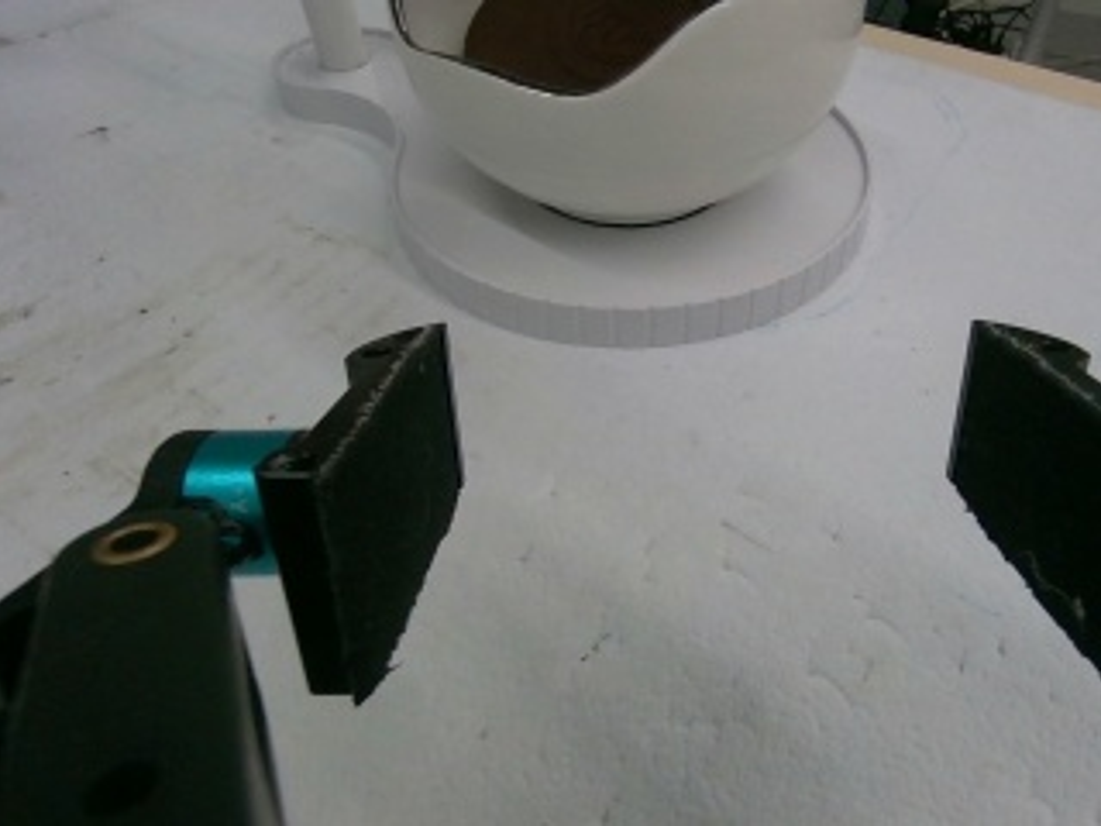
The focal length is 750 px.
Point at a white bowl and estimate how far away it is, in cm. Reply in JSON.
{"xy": [627, 153], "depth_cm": 18.7}
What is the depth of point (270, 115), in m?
0.307
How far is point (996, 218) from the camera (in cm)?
25.9
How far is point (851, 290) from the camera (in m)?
0.233
